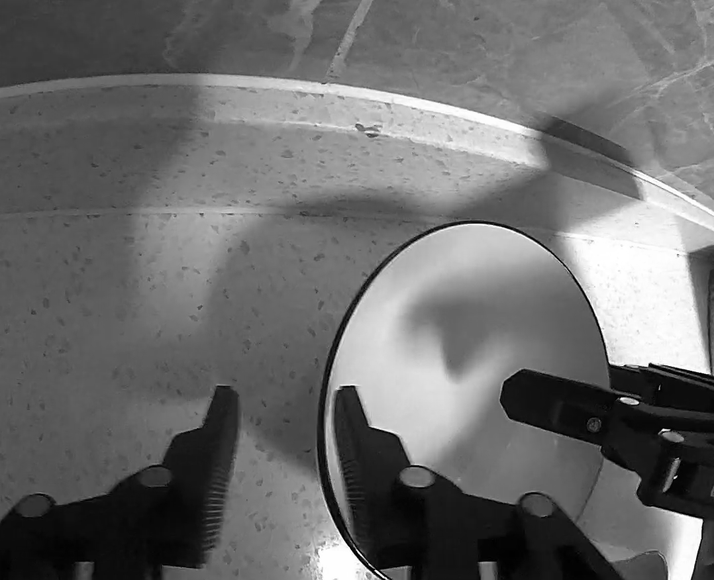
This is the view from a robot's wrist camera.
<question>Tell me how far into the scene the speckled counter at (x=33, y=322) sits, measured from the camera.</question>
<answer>about 13.5 centimetres</answer>
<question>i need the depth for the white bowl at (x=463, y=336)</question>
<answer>about 15.9 centimetres</answer>
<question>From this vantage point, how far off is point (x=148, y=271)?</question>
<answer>about 16.0 centimetres</answer>
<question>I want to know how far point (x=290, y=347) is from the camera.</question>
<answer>about 17.6 centimetres</answer>
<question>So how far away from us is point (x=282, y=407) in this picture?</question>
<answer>about 17.0 centimetres</answer>
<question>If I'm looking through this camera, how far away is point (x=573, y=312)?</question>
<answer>about 16.4 centimetres</answer>
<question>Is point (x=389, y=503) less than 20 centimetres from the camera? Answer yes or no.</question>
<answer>yes</answer>
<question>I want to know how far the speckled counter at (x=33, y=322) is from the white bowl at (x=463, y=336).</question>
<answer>about 18.2 centimetres</answer>
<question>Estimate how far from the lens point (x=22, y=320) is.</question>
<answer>about 13.3 centimetres</answer>
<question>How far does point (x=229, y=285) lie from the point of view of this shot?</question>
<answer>about 17.3 centimetres</answer>
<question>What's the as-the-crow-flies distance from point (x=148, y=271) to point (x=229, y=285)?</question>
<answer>about 3.6 centimetres</answer>
